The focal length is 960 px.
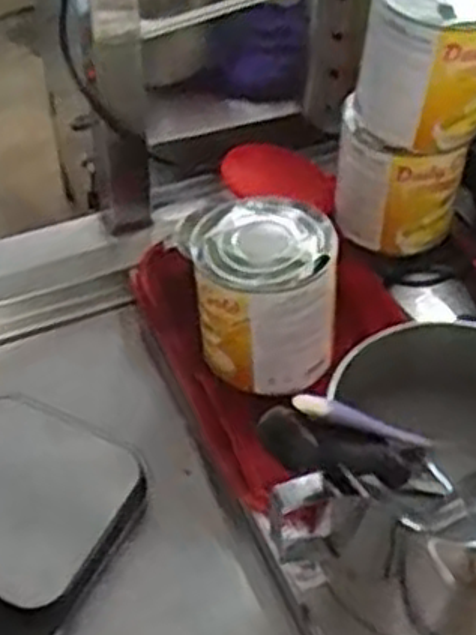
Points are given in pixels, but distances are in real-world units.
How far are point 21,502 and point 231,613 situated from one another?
0.16 m

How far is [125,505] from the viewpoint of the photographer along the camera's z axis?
2.141 feet

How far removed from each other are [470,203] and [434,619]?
0.38 m

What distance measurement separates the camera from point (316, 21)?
847mm

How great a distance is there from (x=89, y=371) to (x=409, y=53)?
34.9 cm

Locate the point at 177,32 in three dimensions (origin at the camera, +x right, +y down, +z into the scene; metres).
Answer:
(-0.058, -0.276, 0.923)

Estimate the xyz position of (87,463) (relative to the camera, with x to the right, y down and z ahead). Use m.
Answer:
(-0.105, 0.101, 0.667)

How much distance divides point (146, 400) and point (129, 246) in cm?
14.6

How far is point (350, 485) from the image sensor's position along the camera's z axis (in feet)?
1.50

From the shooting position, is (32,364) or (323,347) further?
(32,364)

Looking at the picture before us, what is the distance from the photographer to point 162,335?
2.544 ft

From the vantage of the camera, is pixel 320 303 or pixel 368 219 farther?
pixel 368 219

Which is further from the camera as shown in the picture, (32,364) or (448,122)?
(32,364)

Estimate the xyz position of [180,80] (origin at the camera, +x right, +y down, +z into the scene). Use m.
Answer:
(-0.057, -0.238, 0.958)

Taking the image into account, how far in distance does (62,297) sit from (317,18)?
0.33 meters

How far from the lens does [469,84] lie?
68.3cm

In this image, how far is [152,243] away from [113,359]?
0.11 metres

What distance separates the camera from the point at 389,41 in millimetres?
673

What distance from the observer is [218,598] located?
0.65m

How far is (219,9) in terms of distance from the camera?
3.116ft

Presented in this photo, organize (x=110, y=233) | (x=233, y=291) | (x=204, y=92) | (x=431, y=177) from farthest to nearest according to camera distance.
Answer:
(x=204, y=92), (x=110, y=233), (x=431, y=177), (x=233, y=291)

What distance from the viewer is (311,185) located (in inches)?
34.49

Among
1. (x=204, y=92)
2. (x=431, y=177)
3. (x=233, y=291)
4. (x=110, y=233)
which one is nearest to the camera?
(x=233, y=291)
